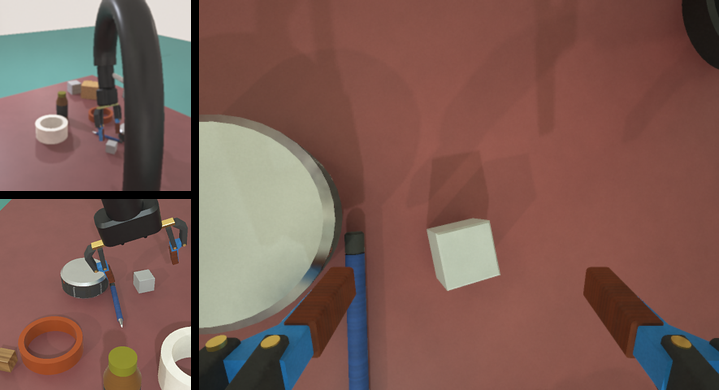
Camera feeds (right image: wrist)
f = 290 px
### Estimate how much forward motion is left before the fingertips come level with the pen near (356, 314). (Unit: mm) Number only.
13

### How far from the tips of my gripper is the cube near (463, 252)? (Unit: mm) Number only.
19

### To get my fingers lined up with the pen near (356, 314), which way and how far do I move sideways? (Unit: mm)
left by 56

